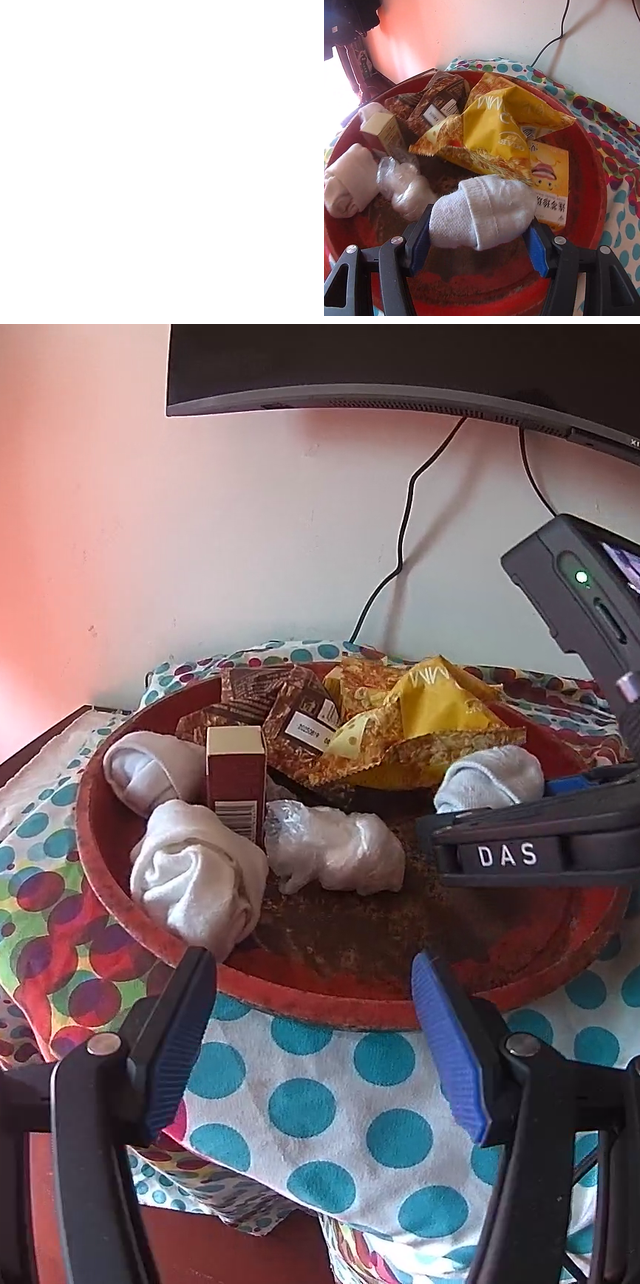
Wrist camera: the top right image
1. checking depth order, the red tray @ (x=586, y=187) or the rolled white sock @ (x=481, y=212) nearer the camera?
the rolled white sock
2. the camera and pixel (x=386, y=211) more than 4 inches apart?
yes
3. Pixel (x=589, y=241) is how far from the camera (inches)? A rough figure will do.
roughly 4 inches
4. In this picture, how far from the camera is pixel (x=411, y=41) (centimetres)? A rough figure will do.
roughly 65 centimetres
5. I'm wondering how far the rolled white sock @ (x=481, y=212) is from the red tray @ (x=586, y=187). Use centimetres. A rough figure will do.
roughly 13 centimetres
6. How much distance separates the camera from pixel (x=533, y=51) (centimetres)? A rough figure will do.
roughly 32 centimetres
